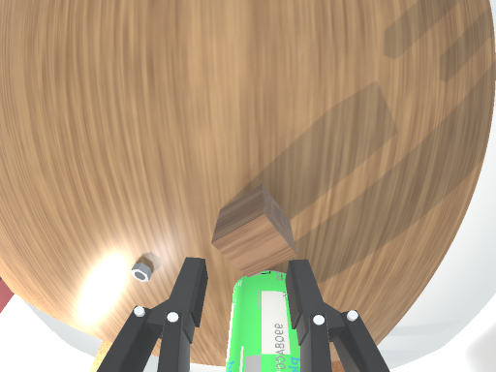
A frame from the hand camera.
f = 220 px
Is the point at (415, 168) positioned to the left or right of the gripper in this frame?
right

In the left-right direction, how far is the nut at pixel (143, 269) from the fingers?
left 10.7 cm

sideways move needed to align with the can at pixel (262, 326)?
right 1.1 cm

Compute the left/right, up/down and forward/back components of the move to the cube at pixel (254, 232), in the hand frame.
right 0.4 cm; up 0.8 cm; forward 2.2 cm

